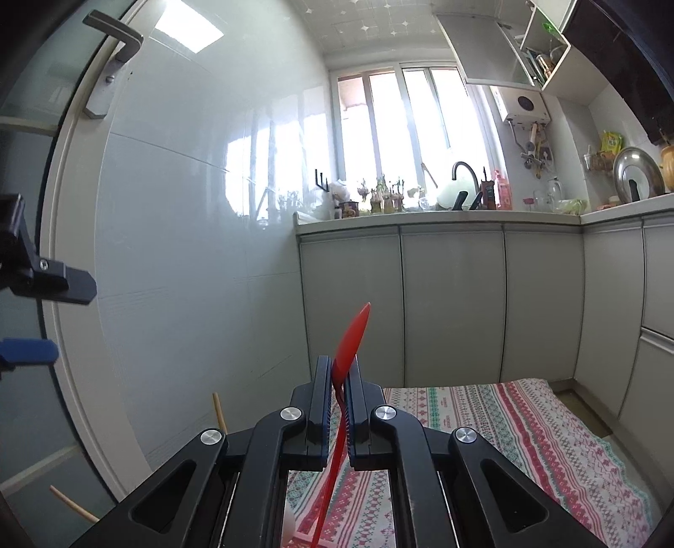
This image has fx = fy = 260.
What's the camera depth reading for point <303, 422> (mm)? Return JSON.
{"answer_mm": 77}
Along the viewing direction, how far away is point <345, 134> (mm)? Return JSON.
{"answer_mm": 1616}
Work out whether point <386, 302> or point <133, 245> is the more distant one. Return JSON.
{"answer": "point <386, 302>"}
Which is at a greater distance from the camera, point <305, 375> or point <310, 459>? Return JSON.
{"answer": "point <305, 375>"}
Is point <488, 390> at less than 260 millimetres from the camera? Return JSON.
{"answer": false}
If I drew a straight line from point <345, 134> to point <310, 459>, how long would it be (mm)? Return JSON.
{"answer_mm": 1969}
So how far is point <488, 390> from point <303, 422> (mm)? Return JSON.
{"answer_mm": 564}
